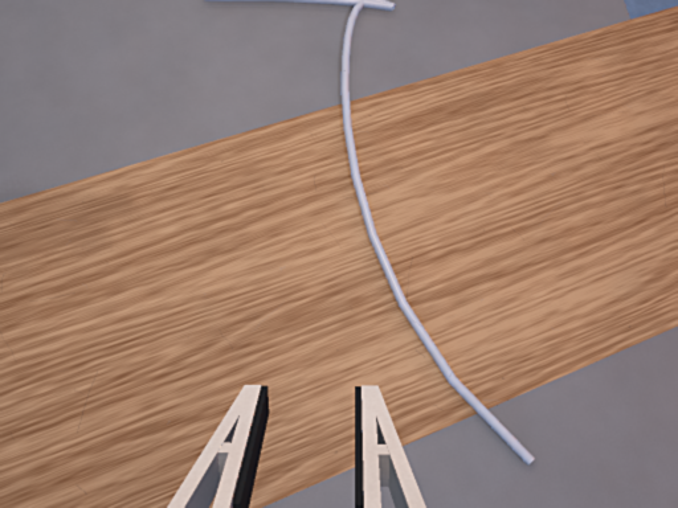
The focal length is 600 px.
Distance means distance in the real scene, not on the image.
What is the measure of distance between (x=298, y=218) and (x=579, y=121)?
204mm

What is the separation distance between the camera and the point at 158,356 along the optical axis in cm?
32.1

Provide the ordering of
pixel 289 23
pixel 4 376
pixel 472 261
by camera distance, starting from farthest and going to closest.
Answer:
pixel 289 23 > pixel 472 261 > pixel 4 376

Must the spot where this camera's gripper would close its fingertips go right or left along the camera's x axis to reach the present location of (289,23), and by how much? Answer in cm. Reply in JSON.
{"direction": "left", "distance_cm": 2.8}

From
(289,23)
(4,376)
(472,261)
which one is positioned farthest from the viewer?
(289,23)

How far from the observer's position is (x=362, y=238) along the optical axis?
1.174ft

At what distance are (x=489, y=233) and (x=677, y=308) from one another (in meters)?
0.118

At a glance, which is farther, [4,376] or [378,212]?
[378,212]

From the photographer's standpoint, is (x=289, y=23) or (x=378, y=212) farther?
(x=289, y=23)

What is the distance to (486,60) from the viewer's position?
421 mm

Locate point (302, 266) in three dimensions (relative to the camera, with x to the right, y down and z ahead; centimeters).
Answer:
(-2.1, 0.7, 34.8)

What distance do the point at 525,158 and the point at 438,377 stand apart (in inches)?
6.24

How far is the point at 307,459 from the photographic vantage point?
0.306 m

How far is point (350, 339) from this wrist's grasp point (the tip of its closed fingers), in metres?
0.188

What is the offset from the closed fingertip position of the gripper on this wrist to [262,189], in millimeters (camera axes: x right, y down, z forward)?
(-40, -75, 219)

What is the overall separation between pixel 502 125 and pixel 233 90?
0.179 meters

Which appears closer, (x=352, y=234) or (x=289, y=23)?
(x=352, y=234)

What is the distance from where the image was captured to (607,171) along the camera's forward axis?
1.282 ft

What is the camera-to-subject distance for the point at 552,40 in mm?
433

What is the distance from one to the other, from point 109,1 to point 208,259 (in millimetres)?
209

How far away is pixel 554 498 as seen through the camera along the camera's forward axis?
12.15 inches

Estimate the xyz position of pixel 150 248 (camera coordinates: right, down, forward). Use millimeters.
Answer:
(-108, -3, 345)

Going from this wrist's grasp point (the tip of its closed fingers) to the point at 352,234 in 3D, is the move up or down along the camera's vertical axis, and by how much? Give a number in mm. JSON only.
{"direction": "up", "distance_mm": 47}

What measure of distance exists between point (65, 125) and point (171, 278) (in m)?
0.126

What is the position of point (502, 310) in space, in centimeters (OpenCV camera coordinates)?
(9.4, 3.3, 34.7)

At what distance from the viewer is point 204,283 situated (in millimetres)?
339

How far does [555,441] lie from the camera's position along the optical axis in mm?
320
